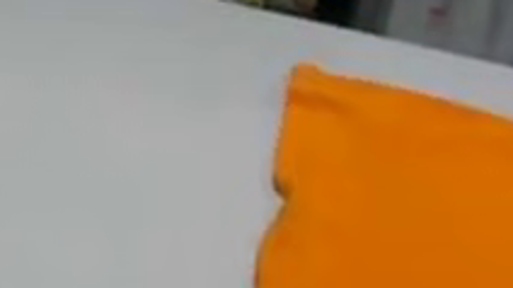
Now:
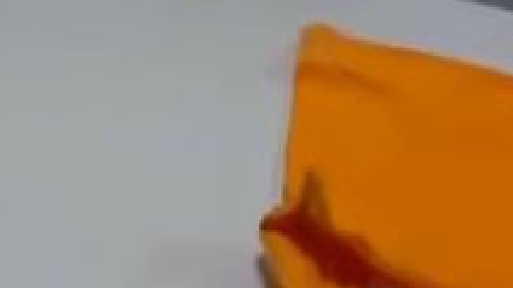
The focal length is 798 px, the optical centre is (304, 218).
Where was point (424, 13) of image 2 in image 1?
[390, 58]
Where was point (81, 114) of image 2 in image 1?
[124, 133]
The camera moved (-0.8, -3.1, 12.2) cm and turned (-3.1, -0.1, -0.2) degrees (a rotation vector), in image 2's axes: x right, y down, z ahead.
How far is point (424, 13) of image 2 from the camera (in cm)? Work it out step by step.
Same point in image 1: (390, 58)
Lens distortion: small
Corrected for the turn = (390, 58) rotated by (3.1, 0.1, 0.2) degrees = (393, 13)
Disparity in x = 393 - 424 = -31 px
Pixels from centre = 393 - 304 = 89 px
Depth = (focal length * move right - pixels from centre * move ahead) / disparity = (798 * (-0.8) - 89 * 12.2) / (-31) = (-638.4 - 1085.8) / (-31) = -1724.2 / (-31) = 55.6 cm
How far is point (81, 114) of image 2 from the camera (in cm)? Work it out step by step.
Same point in image 1: (124, 133)
Lens distortion: small
Corrected for the turn = (124, 133) rotated by (3.1, 0.1, 0.2) degrees = (125, 88)
Disparity in x = 125 - 81 = 44 px
Pixels from centre = 125 - 304 = -179 px
Depth = (focal length * move right - pixels from centre * move ahead) / disparity = (798 * (-0.8) - (-179) * 12.2) / 44 = (-638.4 - (-2183.8)) / 44 = 1545.4 / 44 = 35.1 cm
